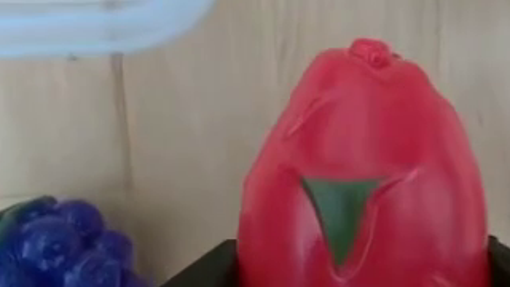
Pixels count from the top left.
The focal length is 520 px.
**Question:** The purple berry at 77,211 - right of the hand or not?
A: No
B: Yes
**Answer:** A

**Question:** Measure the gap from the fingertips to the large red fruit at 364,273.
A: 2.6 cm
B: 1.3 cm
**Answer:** A

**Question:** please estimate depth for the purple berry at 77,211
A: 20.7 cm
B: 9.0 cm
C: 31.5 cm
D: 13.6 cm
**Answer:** D

